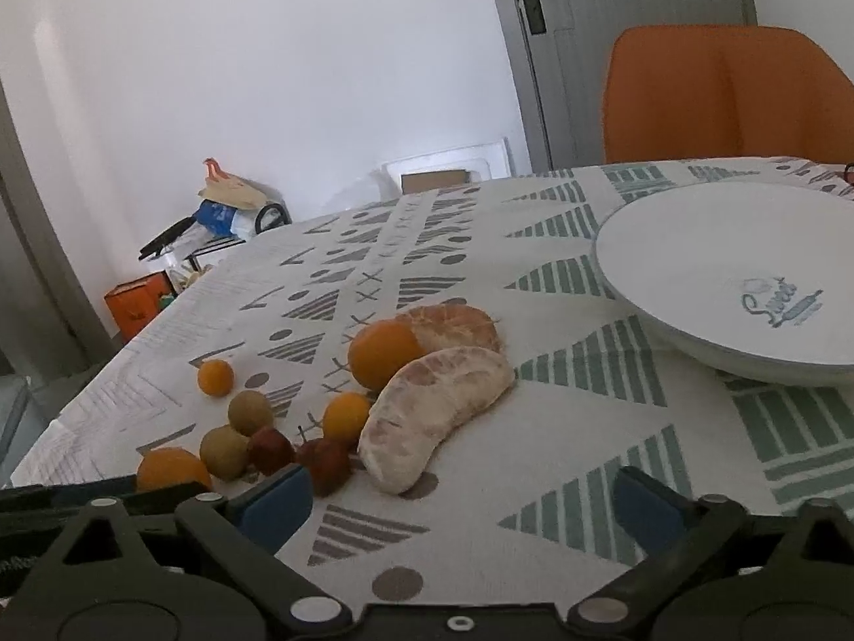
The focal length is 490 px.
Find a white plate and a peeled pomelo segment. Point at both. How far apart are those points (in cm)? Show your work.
White plate: at (779, 284), depth ≈ 24.3 cm
Peeled pomelo segment: at (445, 387), depth ≈ 22.8 cm
Difference across the image ≈ 20.3 cm
Depth difference = 24.3 - 22.8 = 1.5 cm
Total distance = sqrt(difference across the image^2 + depth difference^2) = sqrt(20.3^2 + 1.5^2) = 20.4 cm
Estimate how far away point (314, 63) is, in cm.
152.9
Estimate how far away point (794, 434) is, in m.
0.167
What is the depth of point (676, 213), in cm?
29.1
